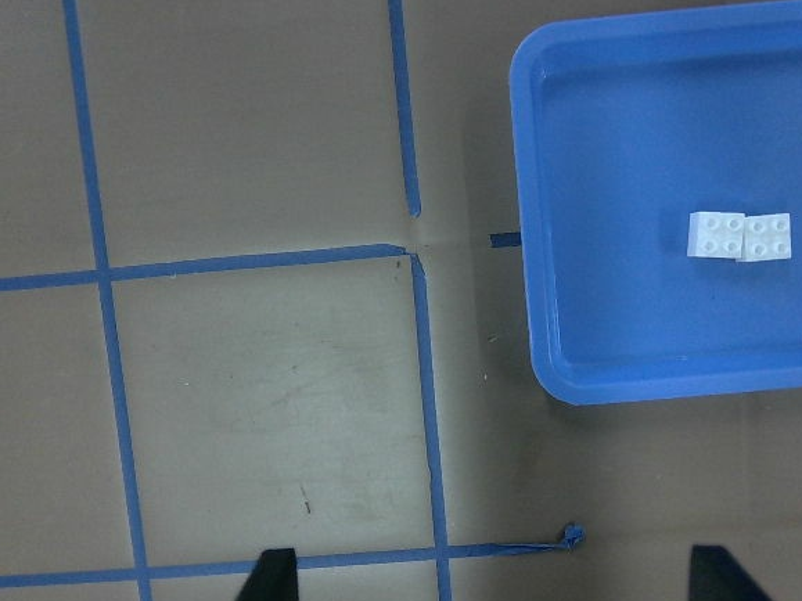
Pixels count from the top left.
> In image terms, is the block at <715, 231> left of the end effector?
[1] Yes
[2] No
2
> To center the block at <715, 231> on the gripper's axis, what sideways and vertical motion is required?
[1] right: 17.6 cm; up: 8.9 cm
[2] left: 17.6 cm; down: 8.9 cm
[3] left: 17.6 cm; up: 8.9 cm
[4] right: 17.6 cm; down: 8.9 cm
1
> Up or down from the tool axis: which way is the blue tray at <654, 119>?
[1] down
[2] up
2
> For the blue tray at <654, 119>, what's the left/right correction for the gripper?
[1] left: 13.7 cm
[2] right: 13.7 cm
2
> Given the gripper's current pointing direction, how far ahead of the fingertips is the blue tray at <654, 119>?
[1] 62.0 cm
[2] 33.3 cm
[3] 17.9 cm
2
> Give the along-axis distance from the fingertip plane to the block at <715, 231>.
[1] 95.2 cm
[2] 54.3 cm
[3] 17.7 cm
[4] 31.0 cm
4
